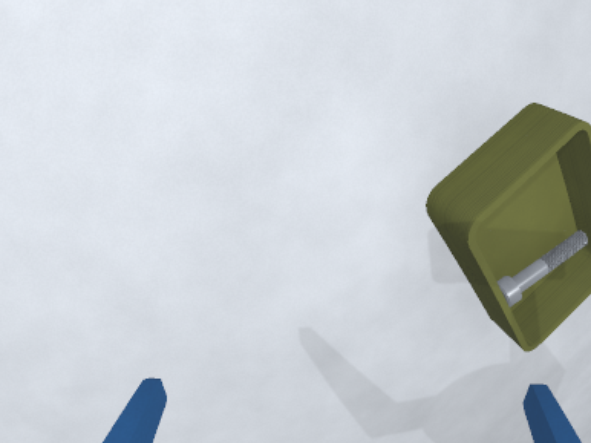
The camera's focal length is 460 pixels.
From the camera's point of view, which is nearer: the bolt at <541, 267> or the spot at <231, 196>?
The spot at <231, 196>

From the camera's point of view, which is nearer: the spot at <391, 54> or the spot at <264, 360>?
The spot at <391, 54>

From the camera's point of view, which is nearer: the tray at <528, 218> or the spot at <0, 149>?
The spot at <0, 149>

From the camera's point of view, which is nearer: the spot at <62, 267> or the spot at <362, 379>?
The spot at <62, 267>

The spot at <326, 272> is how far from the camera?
190 millimeters

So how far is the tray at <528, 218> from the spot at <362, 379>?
122 millimeters

